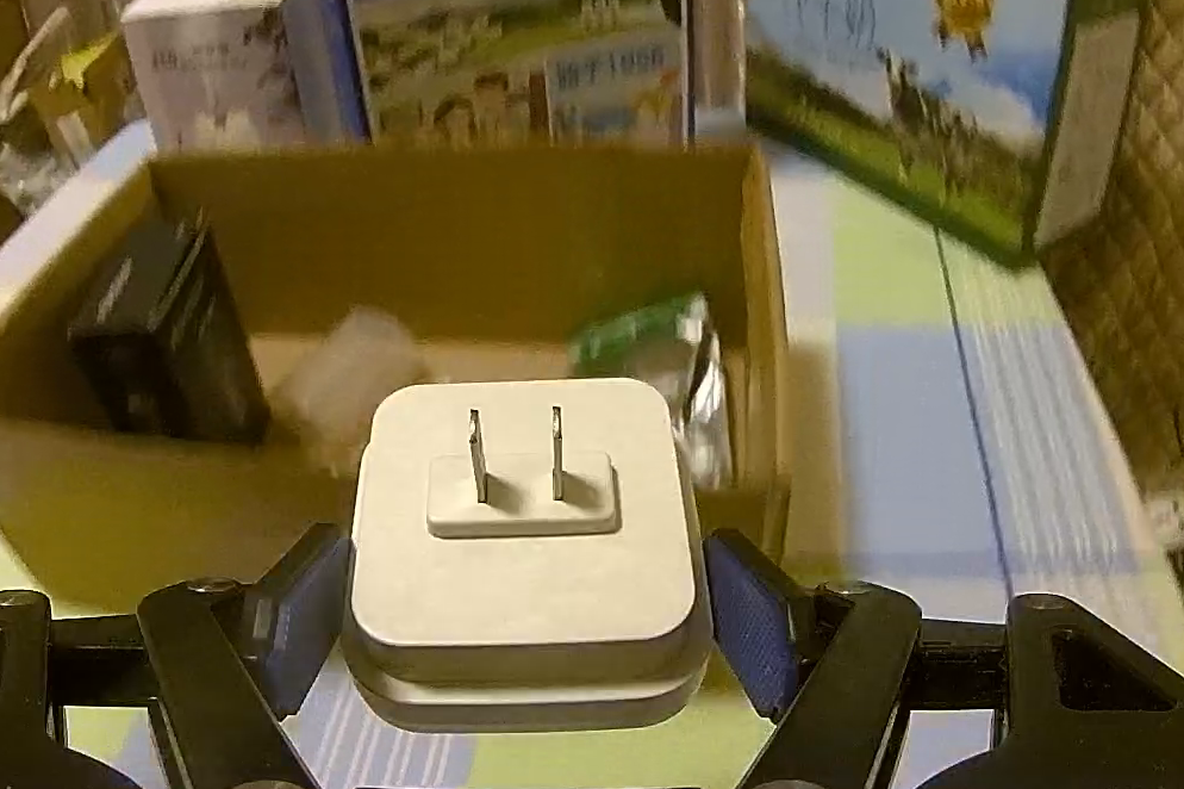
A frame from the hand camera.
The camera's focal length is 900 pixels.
If the image is split into two equal columns numbered 0 and 1 from the left, which holds the box near (x=948, y=48), column 1 or column 0?
Column 1
Suppose the robot's fingers can barely span the white plug adapter near (x=525, y=586). Would they span the box near (x=948, y=48)?
No
If a slot were just wide enough for the box near (x=948, y=48) to pass through, could the white plug adapter near (x=525, y=586) pass through it too?
Yes
Splitting the photo down the middle, which half would be wrong to throw away if the box near (x=948, y=48) is needed, right or left?
Right
